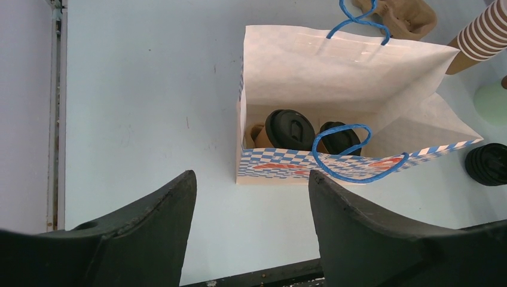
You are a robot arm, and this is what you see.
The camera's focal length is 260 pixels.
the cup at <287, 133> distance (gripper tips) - 0.242 m.
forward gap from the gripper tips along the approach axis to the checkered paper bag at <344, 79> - 0.266 m.
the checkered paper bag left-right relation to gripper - Right.
